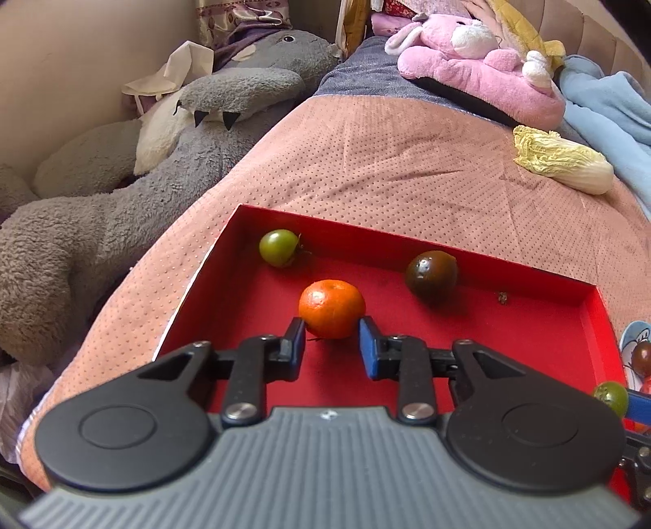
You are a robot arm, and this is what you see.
The estimated depth of point (482, 95) from the camera is 44.5 centimetres.
Point (261, 497) has a depth from the camera of 3.8 centimetres.
The straight-line distance between point (208, 68) and point (300, 86) is 38.1 centimetres.
Along the camera's viewing axis, point (311, 82) is 95.8 centimetres out.
Point (208, 68) and point (328, 38) differ in depth, and the closer of them is point (208, 68).
In this image, the depth of point (427, 218) is roughly 27.4 centimetres.
Point (300, 86) has a depth from the camera of 79.5 centimetres.
The estimated distance from point (261, 497) to point (427, 218) is 26.8 centimetres.
